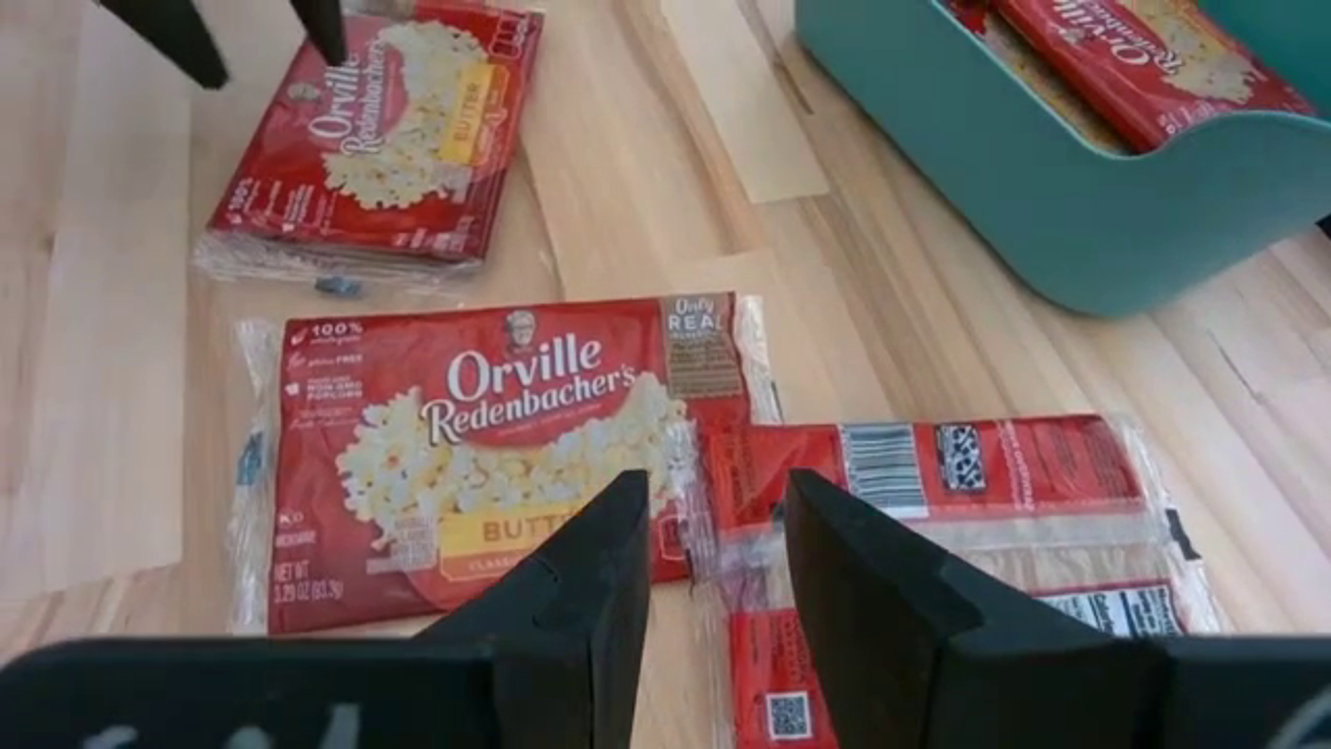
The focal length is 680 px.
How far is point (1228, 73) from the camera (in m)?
0.307
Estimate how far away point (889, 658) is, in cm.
7.0
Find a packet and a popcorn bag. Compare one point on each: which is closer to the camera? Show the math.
Packet: at (367, 184), depth ≈ 27.2 cm
Popcorn bag: at (450, 425), depth ≈ 22.5 cm
Comparison: 22.5 < 27.2
Answer: popcorn bag
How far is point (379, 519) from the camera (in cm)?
21.0
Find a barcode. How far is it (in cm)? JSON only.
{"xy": [884, 481], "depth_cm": 22.9}
